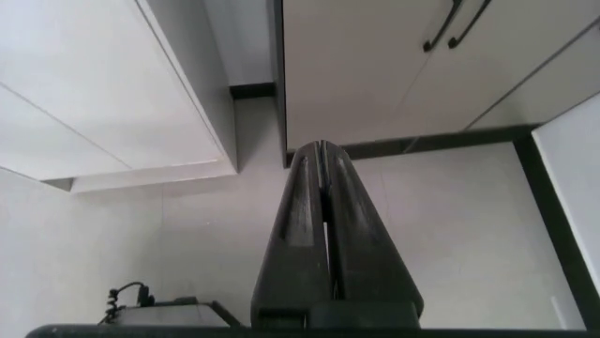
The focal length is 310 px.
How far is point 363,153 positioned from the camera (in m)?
1.05

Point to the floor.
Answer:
(450,225)
